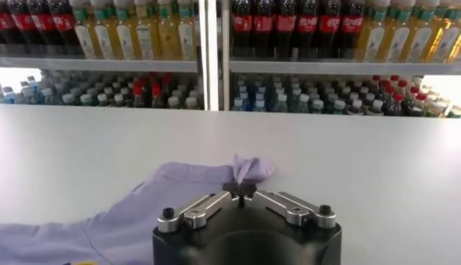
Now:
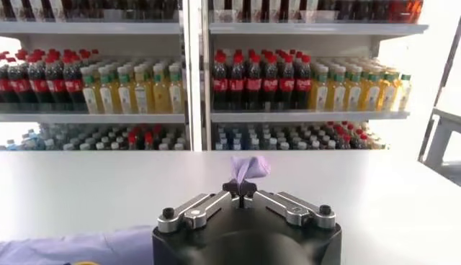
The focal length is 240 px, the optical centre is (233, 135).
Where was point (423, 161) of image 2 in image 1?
out of view
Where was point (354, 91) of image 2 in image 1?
[421, 34]
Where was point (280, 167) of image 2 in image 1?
[335, 144]
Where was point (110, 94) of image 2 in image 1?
[108, 34]
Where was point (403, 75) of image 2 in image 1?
out of view
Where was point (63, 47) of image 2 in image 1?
out of view
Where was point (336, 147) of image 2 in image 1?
[383, 108]
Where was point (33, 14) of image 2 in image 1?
out of view
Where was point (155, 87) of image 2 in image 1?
[162, 26]
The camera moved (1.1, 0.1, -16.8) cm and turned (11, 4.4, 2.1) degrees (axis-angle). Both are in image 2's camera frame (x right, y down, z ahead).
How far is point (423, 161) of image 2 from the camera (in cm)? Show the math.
In image 1: out of view, so can't triangulate
Depth ≈ 94.4 cm
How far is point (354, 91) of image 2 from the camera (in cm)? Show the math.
In image 1: (421, 34)
Lens distortion: small
Corrected for the turn = (421, 34) rotated by (-11, -4.4, -2.1) degrees = (381, 83)
Parallax in x = 381 - 354 = 27 px
Pixels from centre = 381 - 233 = 148 px
Depth = (focal length * move right - pixels from centre * move ahead) / parallax = (240 * 1.1 - 148 * (-16.8)) / 27 = (264 - (-2486.4)) / 27 = 2750.4 / 27 = 101.9 cm
